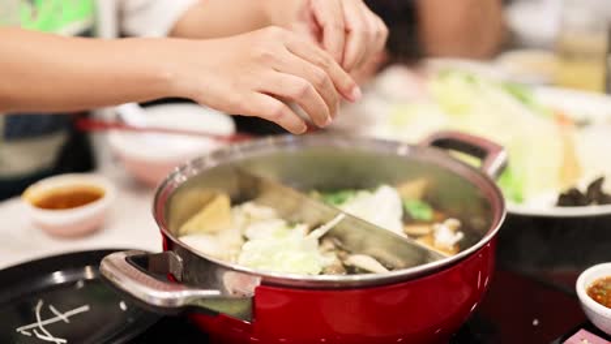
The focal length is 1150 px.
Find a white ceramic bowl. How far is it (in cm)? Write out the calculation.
Location: (169, 146)
Opposite edges: (120, 159), (229, 116)
Apparent span = sqrt((229 - 120)^2 + (159 - 116)^2) = 117 px
Real span ≈ 11.4 cm
Distance from the camera = focal length * real span / apparent span = 1150 * 11.4 / 117 = 112.1 cm
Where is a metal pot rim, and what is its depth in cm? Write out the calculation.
Location: (336, 142)
Opposite edges: (156, 194), (503, 210)
Apparent span = sqrt((503 - 156)^2 + (210 - 194)^2) = 347 px
Real span ≈ 27.5 cm
Distance from the camera = focal length * real span / apparent span = 1150 * 27.5 / 347 = 91.1 cm
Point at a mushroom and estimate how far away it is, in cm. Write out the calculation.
Location: (366, 263)
Opposite edges: (346, 258), (388, 270)
Apparent span = sqrt((388 - 346)^2 + (270 - 258)^2) = 44 px
Real span ≈ 3.2 cm
Distance from the camera = focal length * real span / apparent span = 1150 * 3.2 / 44 = 83.6 cm
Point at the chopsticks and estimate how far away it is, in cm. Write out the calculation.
Location: (154, 129)
Opposite edges: (76, 123), (250, 138)
Apparent span = sqrt((250 - 76)^2 + (138 - 123)^2) = 175 px
Real span ≈ 17.0 cm
Distance from the camera = focal length * real span / apparent span = 1150 * 17.0 / 175 = 111.7 cm
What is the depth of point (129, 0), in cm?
123.5
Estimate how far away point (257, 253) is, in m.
0.844
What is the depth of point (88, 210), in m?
1.035
